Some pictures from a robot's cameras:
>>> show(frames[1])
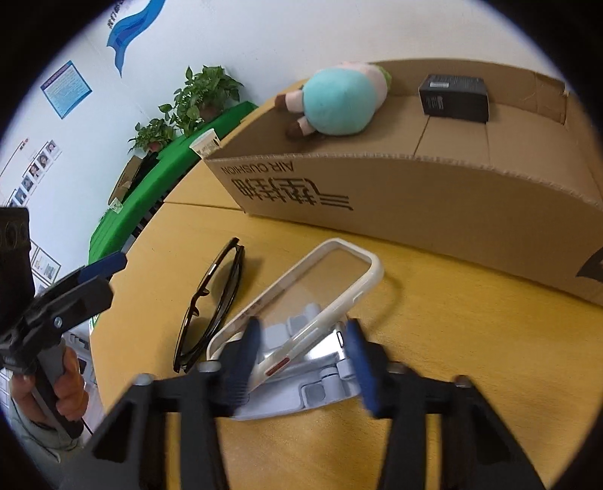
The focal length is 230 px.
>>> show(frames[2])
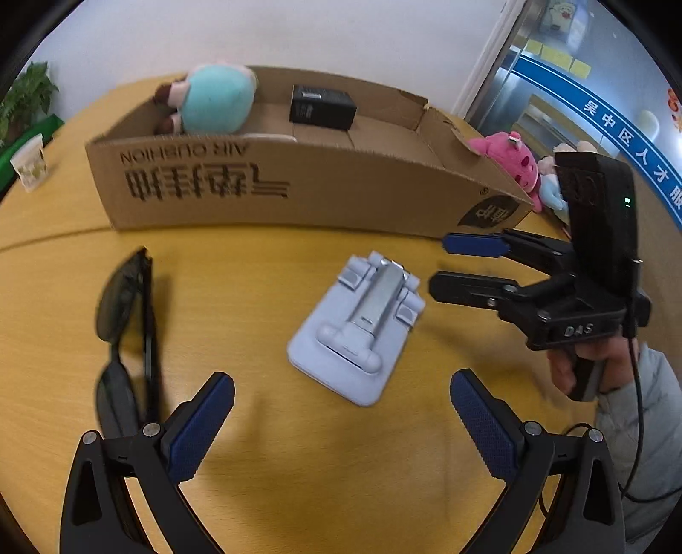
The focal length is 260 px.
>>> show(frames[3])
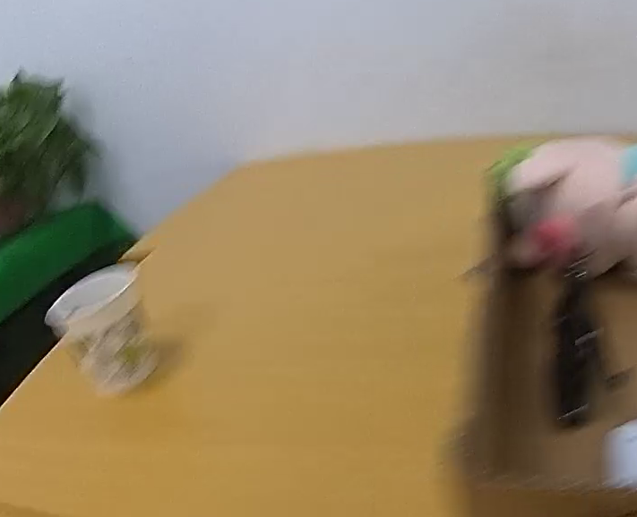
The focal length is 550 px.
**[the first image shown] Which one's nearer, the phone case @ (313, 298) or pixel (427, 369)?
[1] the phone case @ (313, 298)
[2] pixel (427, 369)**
[2]

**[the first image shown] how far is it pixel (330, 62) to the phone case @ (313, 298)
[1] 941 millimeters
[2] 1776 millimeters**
[1]

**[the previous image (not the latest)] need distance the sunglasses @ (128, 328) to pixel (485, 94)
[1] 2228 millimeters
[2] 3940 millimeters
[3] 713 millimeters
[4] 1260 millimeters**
[4]

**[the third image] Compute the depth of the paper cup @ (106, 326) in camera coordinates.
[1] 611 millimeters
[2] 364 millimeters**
[2]

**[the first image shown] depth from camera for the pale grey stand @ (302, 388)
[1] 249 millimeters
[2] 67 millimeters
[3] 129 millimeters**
[3]

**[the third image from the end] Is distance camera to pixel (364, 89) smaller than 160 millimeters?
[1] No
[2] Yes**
[1]

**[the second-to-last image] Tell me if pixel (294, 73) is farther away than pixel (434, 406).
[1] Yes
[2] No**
[1]

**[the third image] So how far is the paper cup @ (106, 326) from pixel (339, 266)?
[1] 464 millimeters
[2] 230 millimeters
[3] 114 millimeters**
[2]

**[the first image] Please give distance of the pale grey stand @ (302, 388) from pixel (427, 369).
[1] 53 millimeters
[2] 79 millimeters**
[2]

